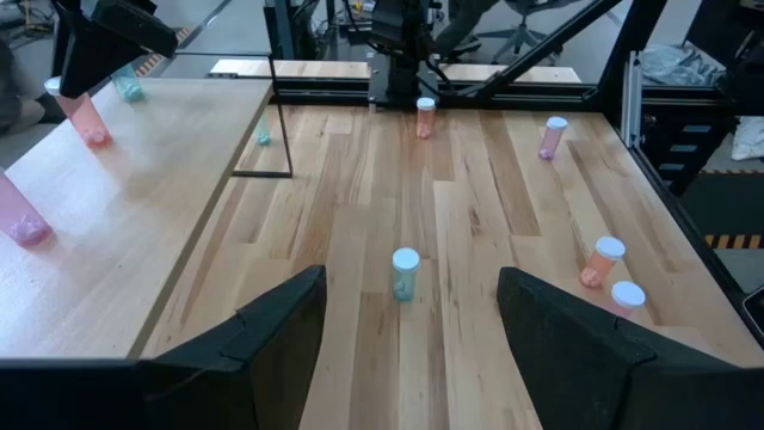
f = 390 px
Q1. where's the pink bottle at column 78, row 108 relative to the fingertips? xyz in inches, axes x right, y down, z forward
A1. (-11.4, -4.7, 9.4)

